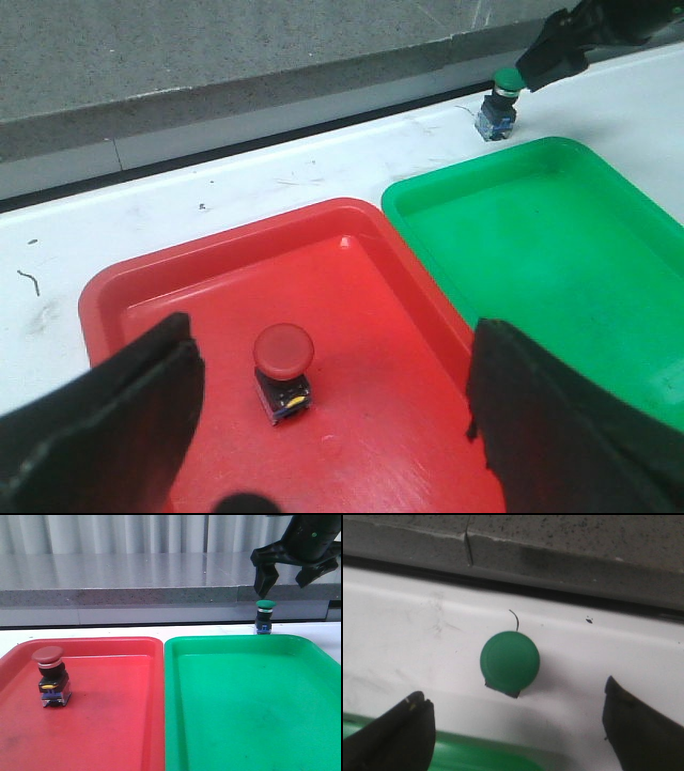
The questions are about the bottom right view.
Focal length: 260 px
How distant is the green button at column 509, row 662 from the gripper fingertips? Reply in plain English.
Measured at the fingertips, my distance to the green button at column 509, row 662 is 5.3 cm.

